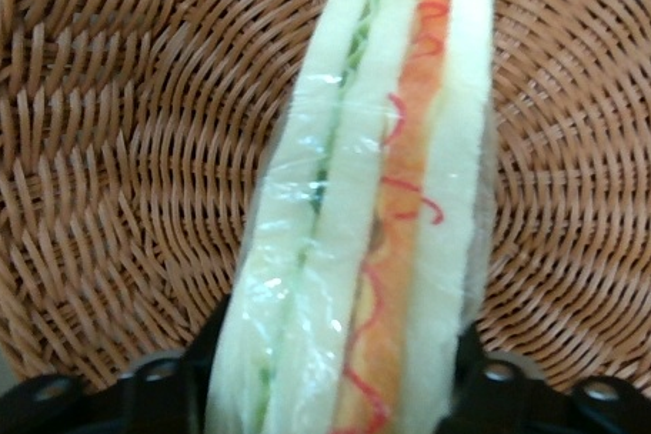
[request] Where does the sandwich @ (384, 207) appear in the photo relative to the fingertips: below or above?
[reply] above
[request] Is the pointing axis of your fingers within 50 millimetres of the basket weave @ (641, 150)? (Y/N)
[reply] N
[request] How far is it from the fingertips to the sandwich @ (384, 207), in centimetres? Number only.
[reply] 5.1
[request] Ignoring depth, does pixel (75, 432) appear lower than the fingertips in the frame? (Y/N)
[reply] Y
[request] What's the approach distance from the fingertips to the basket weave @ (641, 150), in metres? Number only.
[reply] 0.040
